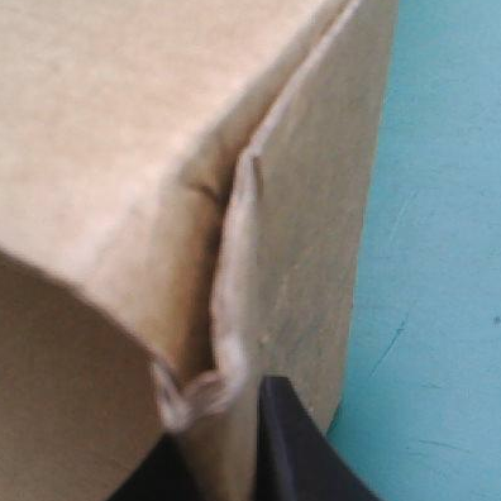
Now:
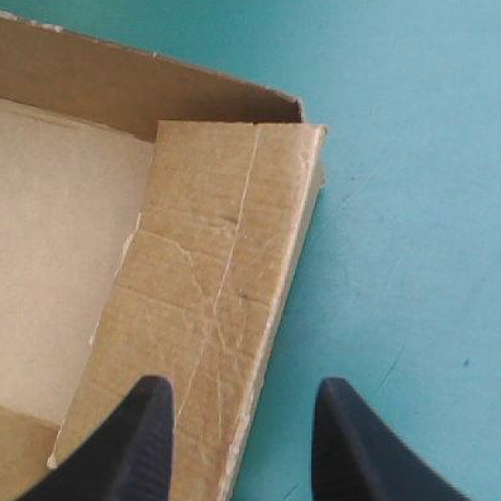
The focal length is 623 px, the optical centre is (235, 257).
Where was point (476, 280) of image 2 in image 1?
[499, 222]
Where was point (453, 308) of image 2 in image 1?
[473, 256]
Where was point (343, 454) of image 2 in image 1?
on the gripper
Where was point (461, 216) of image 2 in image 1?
[473, 157]
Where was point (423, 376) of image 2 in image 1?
[441, 339]
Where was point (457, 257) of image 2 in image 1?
[473, 199]
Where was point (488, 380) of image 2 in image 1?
out of view
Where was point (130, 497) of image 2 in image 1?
on the gripper
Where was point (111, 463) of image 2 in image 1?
on the gripper
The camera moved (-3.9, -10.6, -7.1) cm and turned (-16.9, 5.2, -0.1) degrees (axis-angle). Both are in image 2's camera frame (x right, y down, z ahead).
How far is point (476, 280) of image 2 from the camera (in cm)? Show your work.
Same point in image 1: (499, 222)
Lens distortion: small
Without the rotation = (499, 222) rotated by (16.9, -5.2, 0.1) degrees = (448, 34)
Parallax in y = 34 − 280 = -246 px
Pixels from centre = 34 − 257 = -223 px
Depth = (focal length × move down − pixels from centre × move ahead) / parallax = (623 × (-10.6) − (-223) × (-7.1)) / (-246) = (-6603.8 − 1583.3) / (-246) = -8187.1 / (-246) = 33.3 cm
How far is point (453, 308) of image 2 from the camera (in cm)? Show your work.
Same point in image 1: (473, 256)
Lens distortion: small
Without the rotation = (473, 256) rotated by (16.9, -5.2, 0.1) degrees = (419, 70)
Parallax in y = 70 − 308 = -238 px
Pixels from centre = 70 − 257 = -187 px
Depth = (focal length × move down − pixels from centre × move ahead) / parallax = (623 × (-10.6) − (-187) × (-7.1)) / (-238) = (-6603.8 − 1327.7) / (-238) = -7931.5 / (-238) = 33.3 cm
